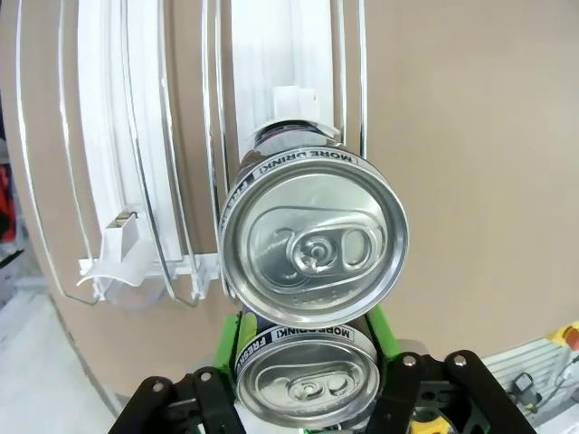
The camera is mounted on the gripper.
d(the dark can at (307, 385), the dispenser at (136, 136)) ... 19.6cm
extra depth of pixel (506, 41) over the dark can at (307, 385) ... 9.2cm
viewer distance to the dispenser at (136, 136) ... 21.0cm
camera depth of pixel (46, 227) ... 23.5cm
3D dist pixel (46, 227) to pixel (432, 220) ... 33.4cm
